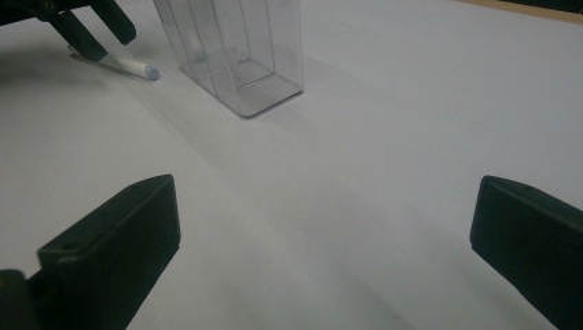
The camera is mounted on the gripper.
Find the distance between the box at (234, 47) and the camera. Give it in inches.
Around 7.4 inches.
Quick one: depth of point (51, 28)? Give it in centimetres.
Around 40.2 centimetres.
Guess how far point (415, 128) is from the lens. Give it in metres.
Around 0.201 metres.
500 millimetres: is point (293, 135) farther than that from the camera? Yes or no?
No.
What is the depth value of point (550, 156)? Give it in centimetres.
Around 17.5 centimetres.
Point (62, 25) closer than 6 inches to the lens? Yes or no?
No.
